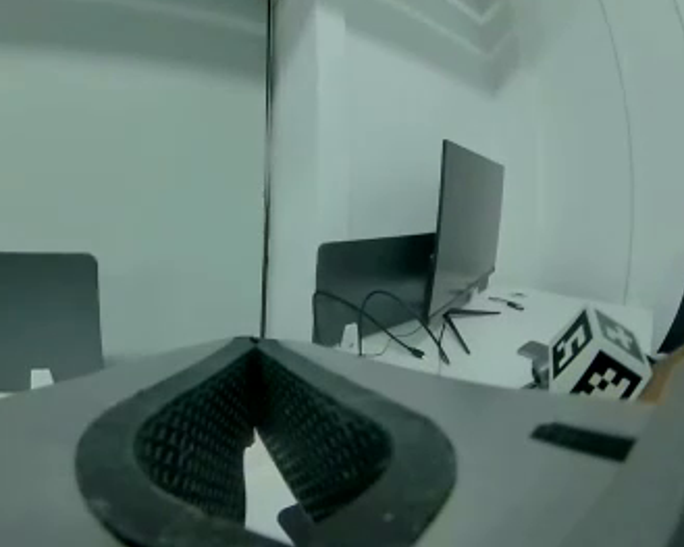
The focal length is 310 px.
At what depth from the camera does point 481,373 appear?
2.237ft

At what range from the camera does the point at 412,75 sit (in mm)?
887

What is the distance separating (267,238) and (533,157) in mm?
1158

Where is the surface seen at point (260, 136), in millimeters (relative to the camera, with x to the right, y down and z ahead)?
(-217, -380, 793)

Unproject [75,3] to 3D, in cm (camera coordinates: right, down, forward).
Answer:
(-61.1, -62.3, 37.9)

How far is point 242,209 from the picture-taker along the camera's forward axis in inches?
31.87

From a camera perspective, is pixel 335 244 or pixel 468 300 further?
pixel 468 300

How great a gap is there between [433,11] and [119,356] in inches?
59.82

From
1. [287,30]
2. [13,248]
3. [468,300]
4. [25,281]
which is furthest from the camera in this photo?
[468,300]

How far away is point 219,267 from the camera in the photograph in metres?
0.808

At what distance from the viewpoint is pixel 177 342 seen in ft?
2.558

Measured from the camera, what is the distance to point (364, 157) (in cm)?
81.5

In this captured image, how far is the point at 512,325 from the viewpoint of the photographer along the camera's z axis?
931 mm

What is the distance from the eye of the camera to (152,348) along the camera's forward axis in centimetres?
74.0

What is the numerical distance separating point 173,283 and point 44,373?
0.398m

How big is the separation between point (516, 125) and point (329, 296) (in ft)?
3.822

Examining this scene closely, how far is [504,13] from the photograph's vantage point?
1.098 m

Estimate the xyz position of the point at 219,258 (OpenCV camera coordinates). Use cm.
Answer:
(-32.4, -3.0, 80.2)

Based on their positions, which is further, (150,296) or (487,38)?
(487,38)

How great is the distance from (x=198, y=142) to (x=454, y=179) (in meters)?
0.613

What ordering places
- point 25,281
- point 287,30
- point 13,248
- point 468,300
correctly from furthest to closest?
point 468,300 → point 287,30 → point 13,248 → point 25,281

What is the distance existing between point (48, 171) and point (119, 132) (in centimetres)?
19.5
